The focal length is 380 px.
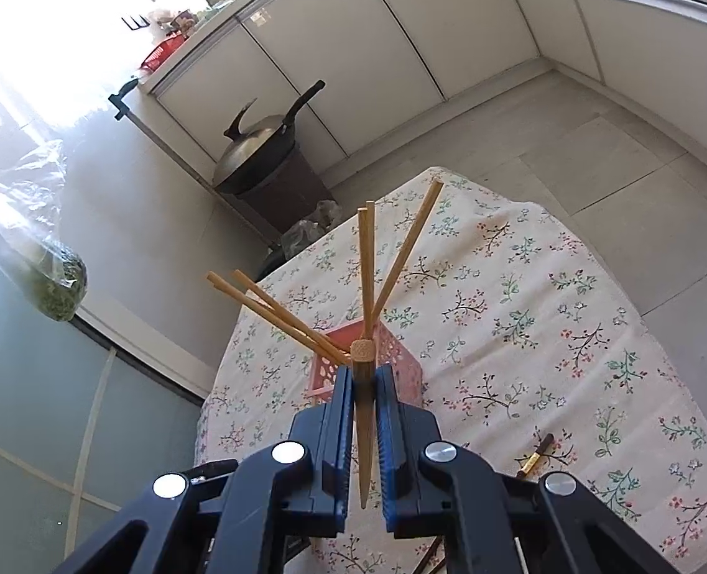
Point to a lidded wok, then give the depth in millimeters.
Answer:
(256, 157), 983 millimeters

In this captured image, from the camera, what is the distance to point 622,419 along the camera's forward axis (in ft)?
0.830

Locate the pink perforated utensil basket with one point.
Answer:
(396, 355)

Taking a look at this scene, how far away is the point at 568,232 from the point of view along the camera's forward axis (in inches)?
15.96

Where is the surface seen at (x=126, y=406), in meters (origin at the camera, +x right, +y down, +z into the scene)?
(-0.368, 0.193, 0.520)

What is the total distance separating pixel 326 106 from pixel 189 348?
87.3 centimetres

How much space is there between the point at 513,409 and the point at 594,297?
0.141 meters

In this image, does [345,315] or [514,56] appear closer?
[345,315]

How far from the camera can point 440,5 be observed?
0.943 metres

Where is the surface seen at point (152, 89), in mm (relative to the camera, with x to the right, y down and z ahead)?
(-692, -672, 1054)

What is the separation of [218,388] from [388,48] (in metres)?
1.085

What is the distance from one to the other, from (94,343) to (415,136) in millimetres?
1188

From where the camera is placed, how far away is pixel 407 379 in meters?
0.381

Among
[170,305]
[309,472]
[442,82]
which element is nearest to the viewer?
[309,472]

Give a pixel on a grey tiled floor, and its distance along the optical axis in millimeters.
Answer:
(650,153), 669 millimeters

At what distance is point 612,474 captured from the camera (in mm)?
232

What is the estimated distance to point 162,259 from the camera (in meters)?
0.879

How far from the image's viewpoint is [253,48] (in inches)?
39.90

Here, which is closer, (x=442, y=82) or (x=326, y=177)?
(x=442, y=82)

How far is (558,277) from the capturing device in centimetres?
37.4
